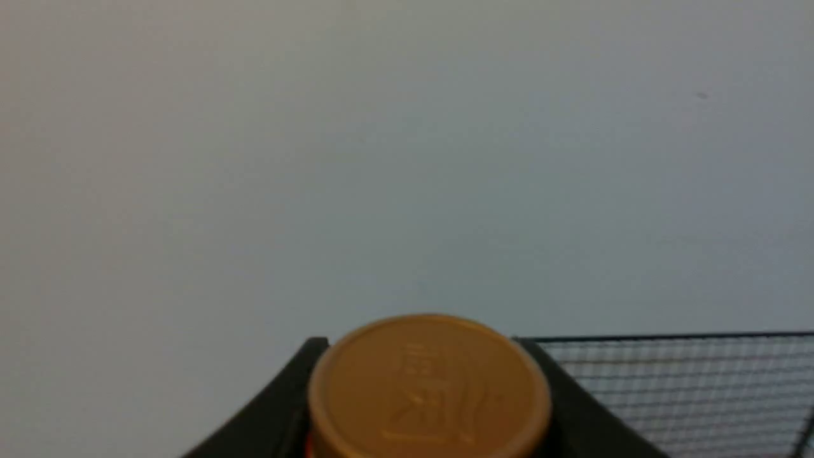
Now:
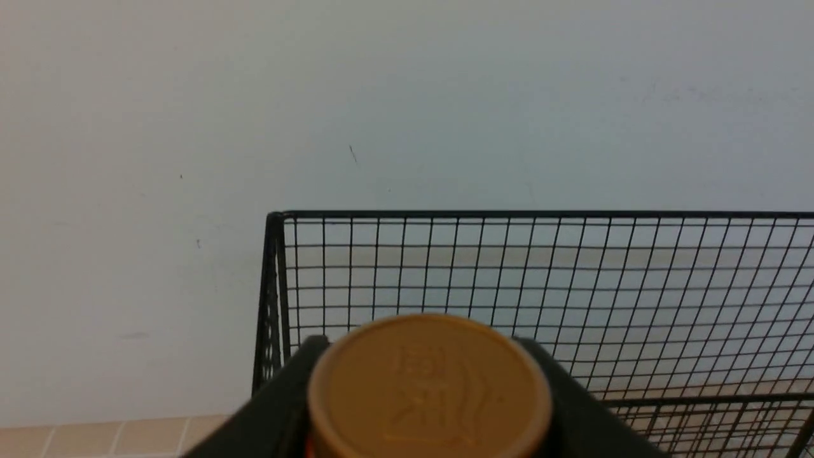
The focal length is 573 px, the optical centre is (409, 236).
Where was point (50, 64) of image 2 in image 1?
[174, 237]
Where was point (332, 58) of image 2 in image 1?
[376, 221]
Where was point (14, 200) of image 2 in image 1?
[131, 335]
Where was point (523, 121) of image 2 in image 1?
[514, 256]
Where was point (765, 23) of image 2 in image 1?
[684, 182]
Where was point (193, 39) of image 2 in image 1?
[279, 215]
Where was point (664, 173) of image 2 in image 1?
[622, 287]
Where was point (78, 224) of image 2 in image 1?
[177, 350]
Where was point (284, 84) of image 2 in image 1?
[341, 241]
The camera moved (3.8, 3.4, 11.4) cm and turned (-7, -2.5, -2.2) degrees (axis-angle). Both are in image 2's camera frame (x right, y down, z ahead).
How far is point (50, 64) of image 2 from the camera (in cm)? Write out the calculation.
Same point in image 1: (174, 237)
Lens distortion: small
With the camera's turn undone = (174, 237) rotated by (7, 2.5, 2.2) degrees = (202, 159)
Disparity in x = 202 - 50 = 152 px
Pixels from centre = 202 - 409 = -207 px
Depth = (focal length * move right - pixels from centre * move ahead) / disparity = (573 * 3.8 - (-207) * 11.4) / 152 = (2177.4 - (-2359.8)) / 152 = 4537.2 / 152 = 29.8 cm
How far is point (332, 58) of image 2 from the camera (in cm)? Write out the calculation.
Same point in image 1: (376, 221)
Lens distortion: small
With the camera's turn undone = (376, 221) rotated by (7, 2.5, 2.2) degrees = (403, 150)
Disparity in y = 150 - 58 = 92 px
Pixels from centre = 150 - 236 = -86 px
Depth = (focal length * move down - pixels from centre * move ahead) / disparity = (573 * 3.4 - (-86) * 11.4) / 92 = (1948.2 - (-980.4)) / 92 = 2928.6 / 92 = 31.8 cm
